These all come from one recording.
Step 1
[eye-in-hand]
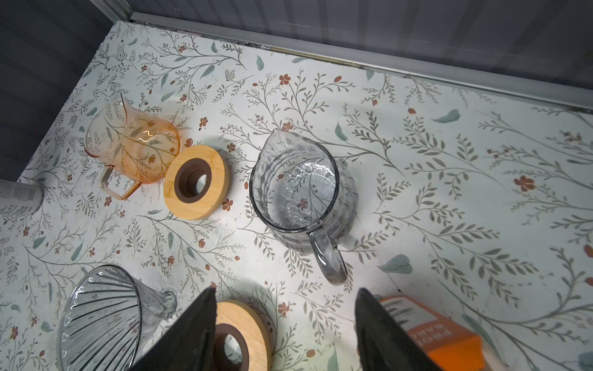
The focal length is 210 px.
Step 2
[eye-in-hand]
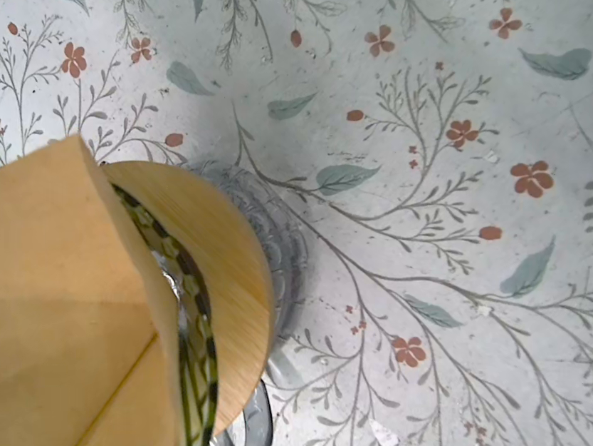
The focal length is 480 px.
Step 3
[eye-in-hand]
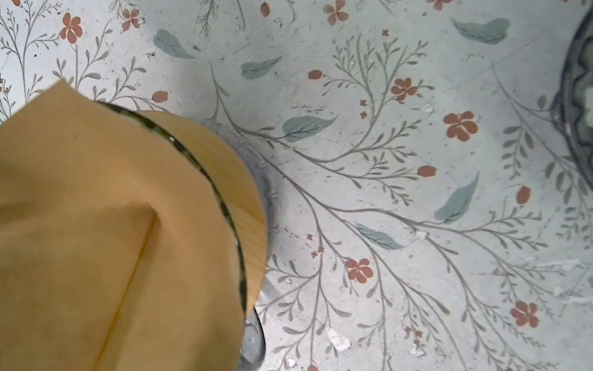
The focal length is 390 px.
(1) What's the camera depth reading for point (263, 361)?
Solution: Around 0.264 meters.
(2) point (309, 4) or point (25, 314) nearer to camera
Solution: Point (25, 314).
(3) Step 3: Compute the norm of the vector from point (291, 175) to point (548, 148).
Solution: Around 0.136 meters.
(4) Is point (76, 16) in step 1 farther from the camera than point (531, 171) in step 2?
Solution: Yes.
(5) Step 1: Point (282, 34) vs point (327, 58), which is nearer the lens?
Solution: Point (327, 58).
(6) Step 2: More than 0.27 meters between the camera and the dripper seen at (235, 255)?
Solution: No.
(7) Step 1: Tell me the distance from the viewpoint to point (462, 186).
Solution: Around 0.217 meters.
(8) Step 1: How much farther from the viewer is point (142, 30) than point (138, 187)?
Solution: Around 0.109 meters.
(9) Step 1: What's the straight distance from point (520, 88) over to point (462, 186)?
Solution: Around 0.129 meters.
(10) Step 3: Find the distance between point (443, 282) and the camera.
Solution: Around 0.263 meters.
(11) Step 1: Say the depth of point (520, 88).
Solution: Around 0.231 meters.
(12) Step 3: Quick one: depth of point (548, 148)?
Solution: Around 0.258 meters.
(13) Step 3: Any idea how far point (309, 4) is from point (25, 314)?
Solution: Around 0.220 meters.
